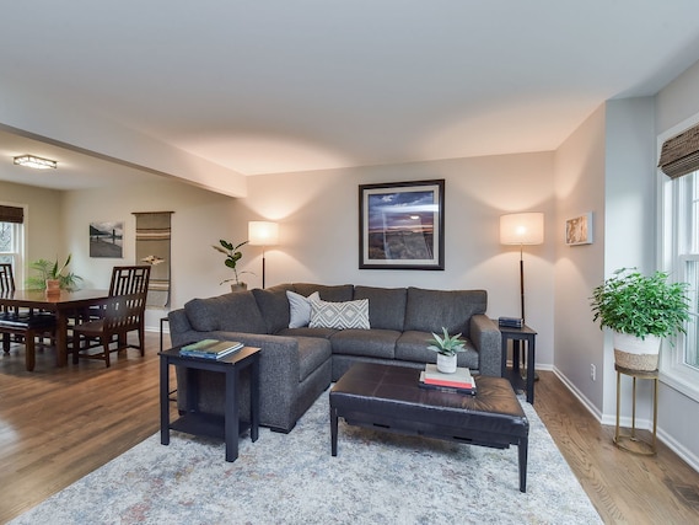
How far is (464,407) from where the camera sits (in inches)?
75.2

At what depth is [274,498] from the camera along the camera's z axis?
5.74 ft

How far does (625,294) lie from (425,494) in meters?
1.71

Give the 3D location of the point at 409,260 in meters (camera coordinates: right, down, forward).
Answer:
(0.73, -0.03, 4.25)

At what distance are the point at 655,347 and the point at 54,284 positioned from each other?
229 inches

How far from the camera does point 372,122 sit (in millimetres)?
3056

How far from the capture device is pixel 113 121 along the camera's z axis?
9.75ft

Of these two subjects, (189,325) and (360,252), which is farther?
(360,252)

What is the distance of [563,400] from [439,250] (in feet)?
6.21

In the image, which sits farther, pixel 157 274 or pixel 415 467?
pixel 157 274

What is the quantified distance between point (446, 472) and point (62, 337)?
409 centimetres

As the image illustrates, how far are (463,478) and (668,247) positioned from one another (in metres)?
2.05

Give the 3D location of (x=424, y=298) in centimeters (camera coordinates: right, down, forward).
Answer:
(80, 38, 376)

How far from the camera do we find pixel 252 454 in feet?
7.04

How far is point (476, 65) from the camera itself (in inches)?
85.3

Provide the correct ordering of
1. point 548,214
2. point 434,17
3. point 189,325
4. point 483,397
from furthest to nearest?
point 548,214, point 189,325, point 483,397, point 434,17

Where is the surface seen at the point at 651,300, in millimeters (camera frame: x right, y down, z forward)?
(1830, 230, 2156)

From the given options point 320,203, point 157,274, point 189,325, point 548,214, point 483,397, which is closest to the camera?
point 483,397

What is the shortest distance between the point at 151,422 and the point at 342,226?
2905mm

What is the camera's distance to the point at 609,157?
2.59 metres

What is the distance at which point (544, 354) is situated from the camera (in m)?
3.89

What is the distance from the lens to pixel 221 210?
5141mm

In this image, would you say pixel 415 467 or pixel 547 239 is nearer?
pixel 415 467
